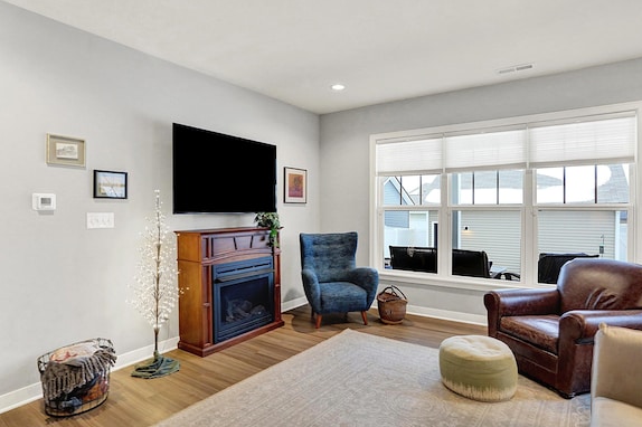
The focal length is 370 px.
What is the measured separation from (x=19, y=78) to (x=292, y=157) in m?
3.00

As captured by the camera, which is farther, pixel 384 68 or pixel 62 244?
pixel 384 68

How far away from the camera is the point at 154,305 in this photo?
325 cm

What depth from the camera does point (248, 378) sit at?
2851 millimetres

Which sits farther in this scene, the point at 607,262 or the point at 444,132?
the point at 444,132

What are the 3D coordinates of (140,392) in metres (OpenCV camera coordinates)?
(-1.32, 1.31, 2.63)

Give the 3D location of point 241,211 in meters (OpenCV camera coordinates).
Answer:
(-0.90, -0.02, 4.09)

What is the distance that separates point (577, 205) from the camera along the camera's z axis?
3.84 meters

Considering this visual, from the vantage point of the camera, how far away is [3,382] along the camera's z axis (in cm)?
240

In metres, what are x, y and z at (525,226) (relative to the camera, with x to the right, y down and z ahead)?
(2.23, 0.14, 4.07)

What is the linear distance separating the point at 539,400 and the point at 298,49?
328 centimetres

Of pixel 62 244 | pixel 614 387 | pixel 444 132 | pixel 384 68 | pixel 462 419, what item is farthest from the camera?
pixel 444 132

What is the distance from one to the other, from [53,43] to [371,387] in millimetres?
3461

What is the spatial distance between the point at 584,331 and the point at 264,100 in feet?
12.7

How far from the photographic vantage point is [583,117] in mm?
3764

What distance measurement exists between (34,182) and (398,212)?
3.89m

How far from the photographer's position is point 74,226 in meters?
2.76

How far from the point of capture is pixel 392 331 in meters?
4.01

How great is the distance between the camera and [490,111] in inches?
166

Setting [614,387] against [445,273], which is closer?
[614,387]

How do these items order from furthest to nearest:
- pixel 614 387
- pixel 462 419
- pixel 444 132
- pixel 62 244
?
1. pixel 444 132
2. pixel 62 244
3. pixel 462 419
4. pixel 614 387

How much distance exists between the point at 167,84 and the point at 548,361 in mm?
3910

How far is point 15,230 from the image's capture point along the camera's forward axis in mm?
2452
